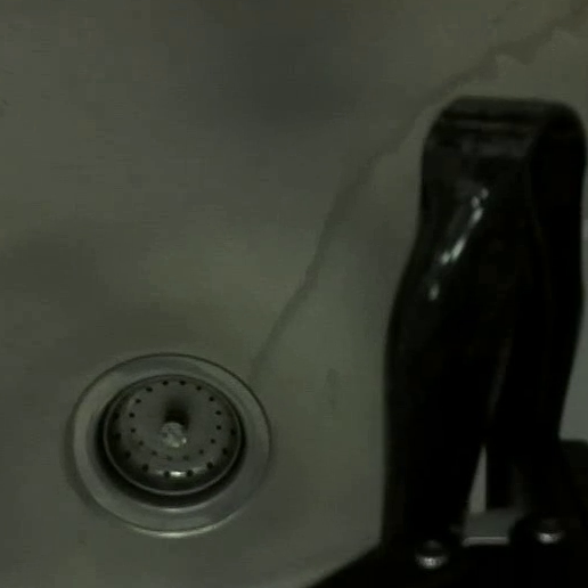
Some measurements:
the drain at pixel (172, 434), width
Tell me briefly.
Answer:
About 110 millimeters across.
